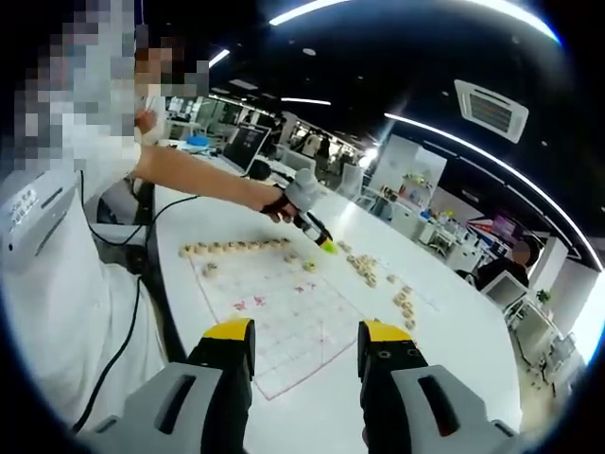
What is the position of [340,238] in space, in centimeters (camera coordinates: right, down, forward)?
(11.9, 3.1, 67.0)

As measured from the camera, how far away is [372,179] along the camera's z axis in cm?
491.7

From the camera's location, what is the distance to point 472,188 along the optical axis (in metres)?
3.945

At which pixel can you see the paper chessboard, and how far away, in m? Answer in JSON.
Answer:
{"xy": [284, 305], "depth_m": 0.313}

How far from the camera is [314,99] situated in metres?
4.471

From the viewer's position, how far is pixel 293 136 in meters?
4.852

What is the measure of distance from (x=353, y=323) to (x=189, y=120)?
5.882 metres

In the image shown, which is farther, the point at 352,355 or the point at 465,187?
the point at 465,187

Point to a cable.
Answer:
[149, 230]

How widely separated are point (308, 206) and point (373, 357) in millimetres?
370

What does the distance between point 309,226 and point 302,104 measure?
17.890ft

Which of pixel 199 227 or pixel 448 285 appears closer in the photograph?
pixel 199 227

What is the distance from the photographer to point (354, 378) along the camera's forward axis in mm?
217

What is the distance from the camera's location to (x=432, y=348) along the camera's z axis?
307mm

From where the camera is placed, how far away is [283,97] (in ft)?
15.329

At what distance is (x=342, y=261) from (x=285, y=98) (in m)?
5.619

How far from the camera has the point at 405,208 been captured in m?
3.180

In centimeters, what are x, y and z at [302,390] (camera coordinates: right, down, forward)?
(-0.4, 19.5, 18.4)

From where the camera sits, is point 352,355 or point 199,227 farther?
point 199,227
